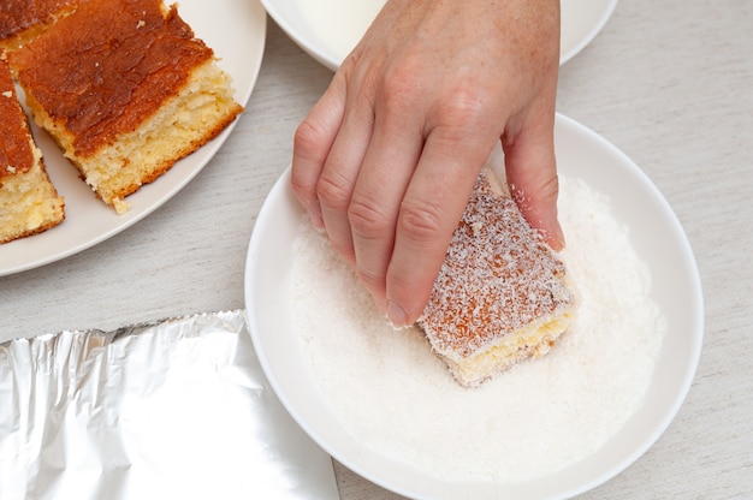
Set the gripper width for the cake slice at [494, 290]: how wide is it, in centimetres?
6.0 cm
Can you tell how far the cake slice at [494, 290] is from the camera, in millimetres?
518 mm
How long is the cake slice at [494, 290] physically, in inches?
3.5 in
